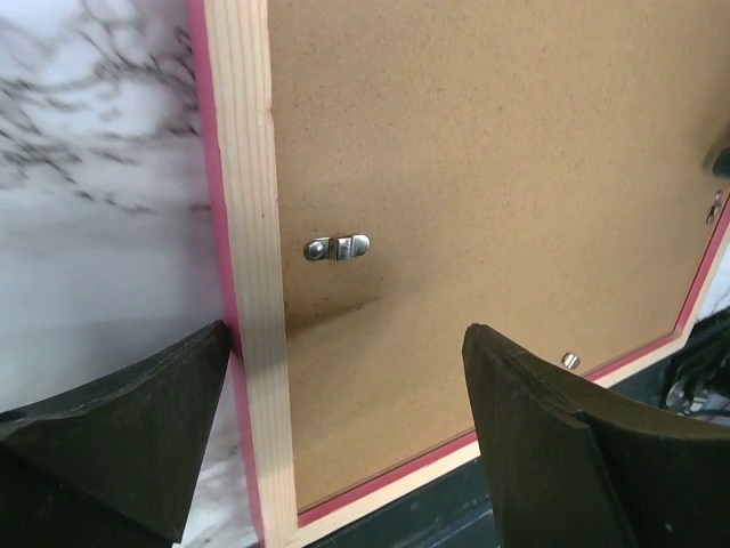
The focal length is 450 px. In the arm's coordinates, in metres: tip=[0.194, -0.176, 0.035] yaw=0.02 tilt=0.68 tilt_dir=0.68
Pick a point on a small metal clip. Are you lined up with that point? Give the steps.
Small metal clip: pixel (346, 248)
Spot straight below the gripper: (319, 307)
Error right in the picture ≈ 0.010 m
Error up in the picture ≈ 0.022 m
Picture right, in the arm's axes = (cos(yaw), sin(yaw)) = (cos(0.02), sin(0.02)) = (1.000, 0.020)
Picture up, in the arm's axes = (-sin(yaw), cos(yaw)) = (-0.020, 1.000)
Move = error right * picture right + error up * picture up = 0.010 * (1.000, 0.020) + 0.022 * (-0.020, 1.000) = (0.010, 0.022) m
Target = tip + move = (0.194, -0.176) + (0.010, 0.022) = (0.204, -0.154) m
Length of the move = sqrt(0.010^2 + 0.022^2) = 0.024 m
Lined up (within 0.02 m)? 0.024 >= 0.02, so no
